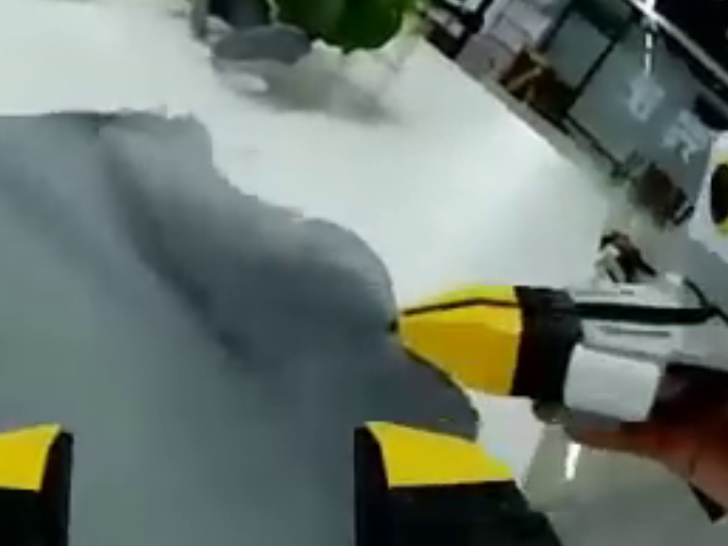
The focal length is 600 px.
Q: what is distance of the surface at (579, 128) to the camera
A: I'd estimate 614.3 centimetres.
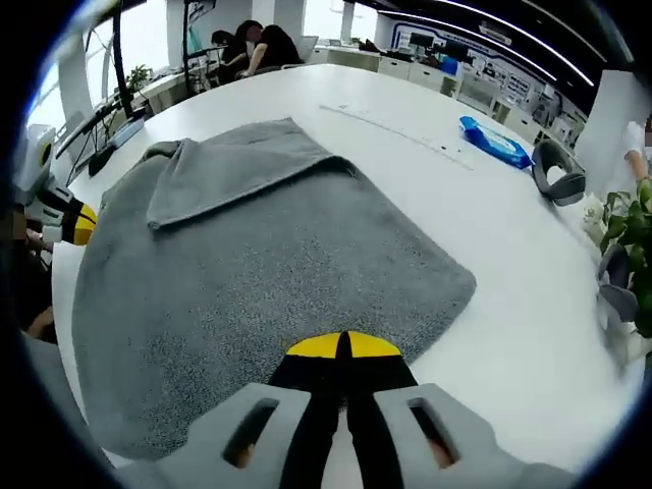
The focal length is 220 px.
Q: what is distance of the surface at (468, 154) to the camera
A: I'd estimate 30.0 centimetres.
